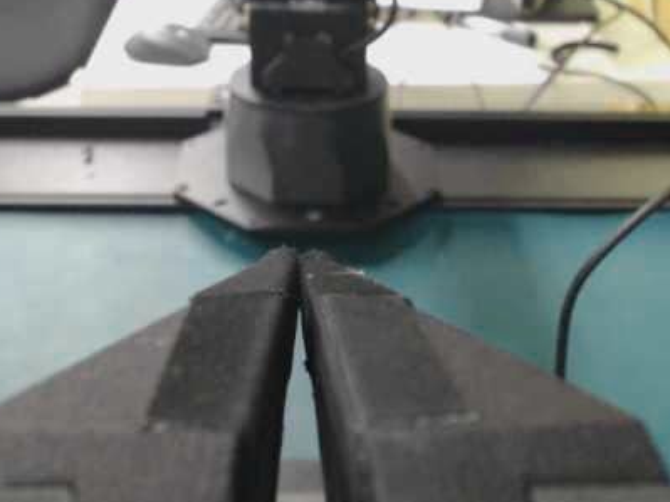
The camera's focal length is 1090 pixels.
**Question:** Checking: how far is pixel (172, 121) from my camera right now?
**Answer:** ~797 millimetres.

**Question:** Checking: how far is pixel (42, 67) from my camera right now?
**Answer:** ~1558 millimetres.

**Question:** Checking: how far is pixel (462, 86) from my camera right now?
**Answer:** ~1019 millimetres.

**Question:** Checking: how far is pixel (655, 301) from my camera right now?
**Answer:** ~629 millimetres.

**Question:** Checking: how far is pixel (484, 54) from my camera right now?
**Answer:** ~1094 millimetres.

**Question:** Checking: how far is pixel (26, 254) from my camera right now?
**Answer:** ~648 millimetres.

